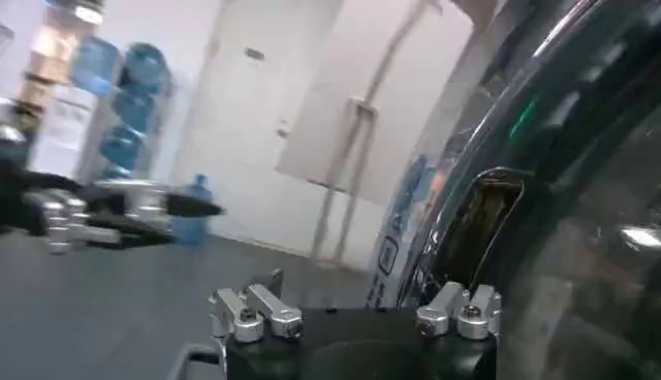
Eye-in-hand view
Say whether the surface at (134, 107) sits closer to the lens than the surface at (134, 321) does. No.
Can you tell me which is farther away, the surface at (121, 133) or the surface at (72, 320)? Farther: the surface at (121, 133)
Depth estimate for the surface at (121, 148), please. Give it in metres. The surface at (121, 148) sits about 1.88 m away.
In the actual world, the surface at (134, 107) is how far from the surface at (121, 148), in metres? Approximately 0.24 m.
